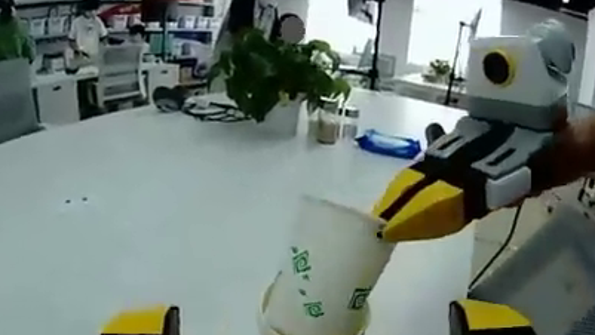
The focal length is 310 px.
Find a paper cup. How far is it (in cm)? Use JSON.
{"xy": [333, 264], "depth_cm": 16.0}
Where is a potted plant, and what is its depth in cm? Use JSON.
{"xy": [273, 76], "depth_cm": 75.7}
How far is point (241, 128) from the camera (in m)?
0.924
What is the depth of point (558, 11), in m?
3.707
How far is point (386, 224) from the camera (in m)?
0.163
